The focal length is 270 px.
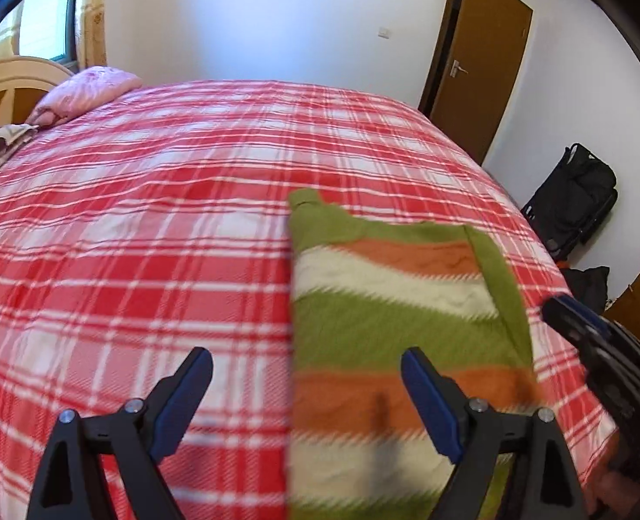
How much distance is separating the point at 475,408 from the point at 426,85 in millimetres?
2373

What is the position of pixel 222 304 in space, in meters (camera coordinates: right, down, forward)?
(-0.077, 0.035, 0.198)

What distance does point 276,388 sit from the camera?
0.16 m

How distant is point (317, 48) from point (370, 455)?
2.19 m

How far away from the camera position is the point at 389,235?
24.6 cm

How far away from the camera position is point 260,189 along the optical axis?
31.3 centimetres

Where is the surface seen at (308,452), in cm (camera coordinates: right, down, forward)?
(-0.4, 9.7, 10.9)

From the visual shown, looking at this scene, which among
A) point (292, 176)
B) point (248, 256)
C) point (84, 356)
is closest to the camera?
point (84, 356)

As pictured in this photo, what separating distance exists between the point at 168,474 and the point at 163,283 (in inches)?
6.06

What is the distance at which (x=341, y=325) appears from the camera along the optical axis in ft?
0.51

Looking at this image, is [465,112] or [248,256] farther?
[465,112]

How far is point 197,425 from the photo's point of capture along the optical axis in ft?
0.43

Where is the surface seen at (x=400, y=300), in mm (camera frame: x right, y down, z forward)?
(56, 28, 177)

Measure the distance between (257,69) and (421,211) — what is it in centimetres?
194.6

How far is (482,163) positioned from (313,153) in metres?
2.57

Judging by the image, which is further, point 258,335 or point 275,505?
point 258,335

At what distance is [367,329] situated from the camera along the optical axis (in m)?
0.15

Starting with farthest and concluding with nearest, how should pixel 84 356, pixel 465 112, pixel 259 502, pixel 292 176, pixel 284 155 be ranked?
pixel 465 112 > pixel 284 155 > pixel 292 176 > pixel 84 356 > pixel 259 502

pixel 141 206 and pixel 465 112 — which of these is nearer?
pixel 141 206

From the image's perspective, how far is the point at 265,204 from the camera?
29.5cm

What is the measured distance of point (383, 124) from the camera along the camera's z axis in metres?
0.62

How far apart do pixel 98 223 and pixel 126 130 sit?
1.286ft

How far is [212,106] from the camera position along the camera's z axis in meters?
0.59
